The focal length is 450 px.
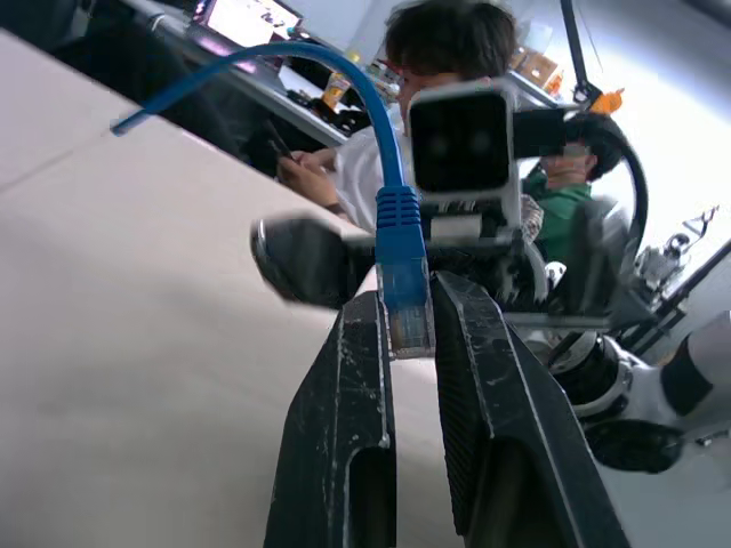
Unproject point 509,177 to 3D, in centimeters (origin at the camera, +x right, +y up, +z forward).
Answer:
(6.1, 4.1, 18.9)

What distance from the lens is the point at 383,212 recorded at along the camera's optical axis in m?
0.113

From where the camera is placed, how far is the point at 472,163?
0.192 meters

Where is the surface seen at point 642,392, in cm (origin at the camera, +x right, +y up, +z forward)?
(19.0, -8.0, 30.5)

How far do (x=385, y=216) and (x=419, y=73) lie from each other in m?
0.829

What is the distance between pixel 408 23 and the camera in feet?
2.715

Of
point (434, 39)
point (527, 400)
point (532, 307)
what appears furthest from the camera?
point (434, 39)

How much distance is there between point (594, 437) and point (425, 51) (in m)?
0.738

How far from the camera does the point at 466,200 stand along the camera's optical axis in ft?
0.644

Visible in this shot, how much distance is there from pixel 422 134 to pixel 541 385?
0.494 feet

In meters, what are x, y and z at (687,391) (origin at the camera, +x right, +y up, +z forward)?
(0.212, -0.076, 0.294)

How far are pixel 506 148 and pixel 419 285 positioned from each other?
0.377ft

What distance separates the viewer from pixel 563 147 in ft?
0.648

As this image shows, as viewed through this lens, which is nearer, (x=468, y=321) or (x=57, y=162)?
(x=468, y=321)

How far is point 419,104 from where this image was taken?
0.624 ft

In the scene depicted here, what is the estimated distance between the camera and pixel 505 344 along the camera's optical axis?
7.0 cm

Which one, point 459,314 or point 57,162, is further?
point 57,162

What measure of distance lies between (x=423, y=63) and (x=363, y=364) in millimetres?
878

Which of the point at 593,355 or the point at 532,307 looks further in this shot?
the point at 593,355

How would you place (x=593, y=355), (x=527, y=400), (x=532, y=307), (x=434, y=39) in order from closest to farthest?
(x=527, y=400) < (x=532, y=307) < (x=593, y=355) < (x=434, y=39)

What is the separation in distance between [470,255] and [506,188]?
34 millimetres

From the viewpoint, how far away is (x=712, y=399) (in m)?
0.287

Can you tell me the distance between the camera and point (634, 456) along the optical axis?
0.305 m
